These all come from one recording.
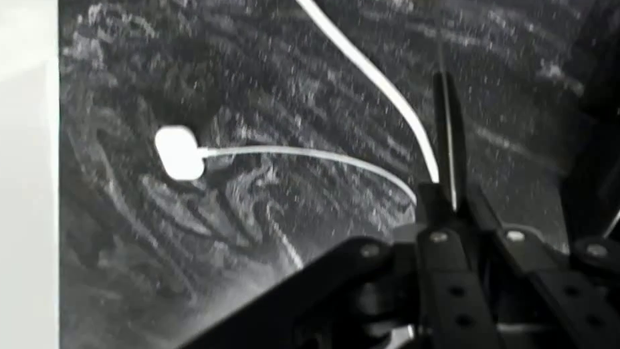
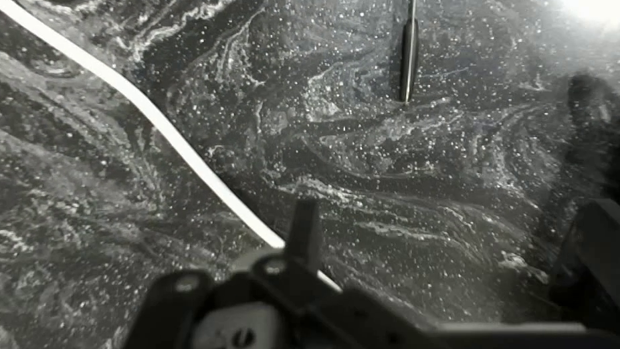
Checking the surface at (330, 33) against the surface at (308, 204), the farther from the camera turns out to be the surface at (330, 33).
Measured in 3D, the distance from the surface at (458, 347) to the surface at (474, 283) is 30 cm.
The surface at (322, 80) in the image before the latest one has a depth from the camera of 45 cm.
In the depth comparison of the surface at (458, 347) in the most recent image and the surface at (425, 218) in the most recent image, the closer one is the surface at (458, 347) in the most recent image.
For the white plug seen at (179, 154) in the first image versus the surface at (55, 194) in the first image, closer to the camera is the white plug seen at (179, 154) in the first image.
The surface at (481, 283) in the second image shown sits 36 cm from the camera.
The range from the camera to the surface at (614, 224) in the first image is 32 cm.
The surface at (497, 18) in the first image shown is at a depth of 37 cm.
